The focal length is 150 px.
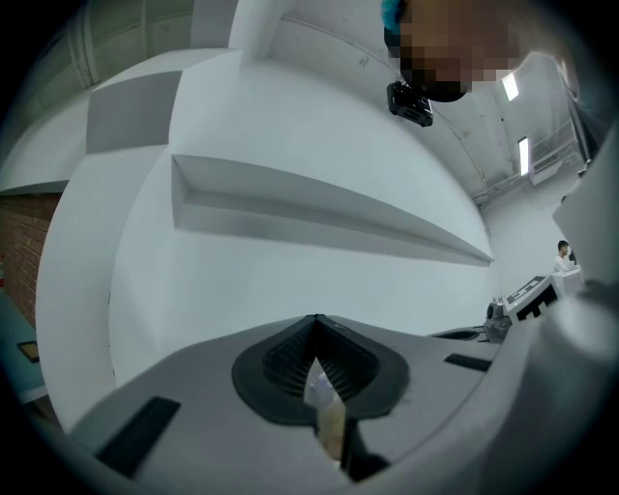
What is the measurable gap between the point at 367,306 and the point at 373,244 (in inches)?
10.87

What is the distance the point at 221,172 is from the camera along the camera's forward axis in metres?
0.349

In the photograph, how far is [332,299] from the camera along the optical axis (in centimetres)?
47.6

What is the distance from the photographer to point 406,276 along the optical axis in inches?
25.90

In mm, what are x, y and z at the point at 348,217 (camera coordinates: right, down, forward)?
(161, -124, 608)

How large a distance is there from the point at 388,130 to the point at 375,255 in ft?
3.290

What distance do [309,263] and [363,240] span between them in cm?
27.7

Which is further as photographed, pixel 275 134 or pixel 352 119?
pixel 352 119

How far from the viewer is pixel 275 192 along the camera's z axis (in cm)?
45.4

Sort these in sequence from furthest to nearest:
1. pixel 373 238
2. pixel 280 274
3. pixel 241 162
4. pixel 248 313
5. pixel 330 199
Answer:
1. pixel 373 238
2. pixel 330 199
3. pixel 280 274
4. pixel 248 313
5. pixel 241 162

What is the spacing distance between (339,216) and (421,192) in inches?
20.71

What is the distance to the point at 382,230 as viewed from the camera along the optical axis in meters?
0.682

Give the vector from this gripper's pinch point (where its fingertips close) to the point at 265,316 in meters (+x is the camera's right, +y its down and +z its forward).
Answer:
(-0.138, 0.150, 0.273)

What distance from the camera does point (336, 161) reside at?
451mm

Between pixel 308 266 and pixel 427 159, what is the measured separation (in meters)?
1.618

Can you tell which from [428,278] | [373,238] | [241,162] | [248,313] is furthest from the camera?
[428,278]

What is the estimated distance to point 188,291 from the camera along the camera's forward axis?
1.060 ft

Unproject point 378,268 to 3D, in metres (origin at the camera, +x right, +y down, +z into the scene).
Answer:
(0.294, 0.098, 0.597)

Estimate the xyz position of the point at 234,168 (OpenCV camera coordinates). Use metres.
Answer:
(-0.207, -0.210, 0.342)

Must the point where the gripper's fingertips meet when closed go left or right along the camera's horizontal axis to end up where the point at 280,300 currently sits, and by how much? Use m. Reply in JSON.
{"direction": "left", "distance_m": 0.098}

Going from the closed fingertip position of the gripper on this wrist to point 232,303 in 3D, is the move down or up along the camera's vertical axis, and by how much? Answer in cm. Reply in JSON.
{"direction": "down", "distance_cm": 10.6}

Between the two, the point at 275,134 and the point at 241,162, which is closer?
the point at 241,162

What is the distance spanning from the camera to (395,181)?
575 millimetres

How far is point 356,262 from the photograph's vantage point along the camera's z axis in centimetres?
56.1

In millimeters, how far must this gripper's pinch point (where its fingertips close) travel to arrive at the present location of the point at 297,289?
347

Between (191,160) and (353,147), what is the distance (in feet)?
1.900

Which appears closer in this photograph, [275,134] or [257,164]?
[257,164]
